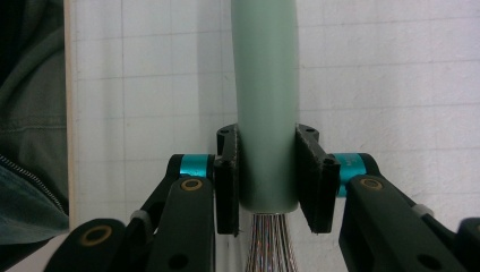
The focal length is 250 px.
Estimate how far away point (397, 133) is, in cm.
11.0
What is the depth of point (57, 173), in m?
0.213
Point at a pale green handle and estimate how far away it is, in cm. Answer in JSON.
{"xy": [264, 18], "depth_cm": 8.2}
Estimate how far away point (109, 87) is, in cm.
11.8
